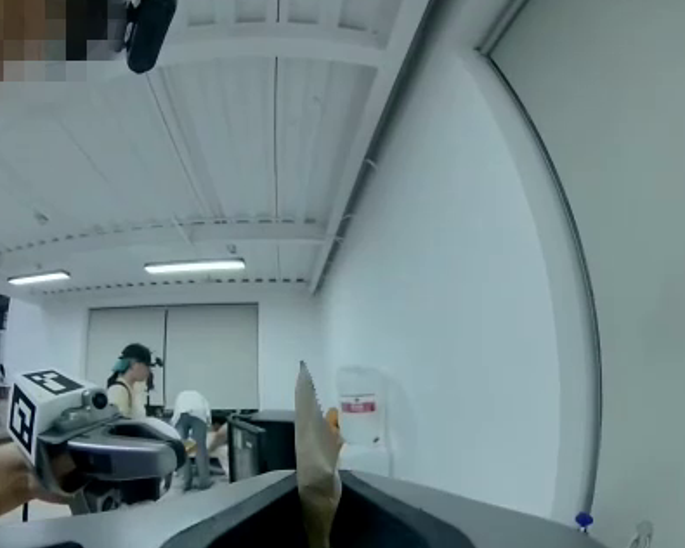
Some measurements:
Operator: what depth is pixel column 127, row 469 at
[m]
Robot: Pixel column 127, row 469 sits about 0.139 metres away.
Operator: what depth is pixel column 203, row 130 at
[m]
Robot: Pixel column 203, row 130 sits about 1.656 metres away.
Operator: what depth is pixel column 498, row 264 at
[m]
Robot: Pixel column 498, row 264 sits about 0.738 metres away.
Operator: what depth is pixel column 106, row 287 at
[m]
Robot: Pixel column 106, row 287 sits about 3.380 metres away.
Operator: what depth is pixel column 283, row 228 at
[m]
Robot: Pixel column 283, row 228 sits about 2.799 metres away.
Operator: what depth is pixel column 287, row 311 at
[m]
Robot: Pixel column 287, row 311 sits about 3.734 metres away.
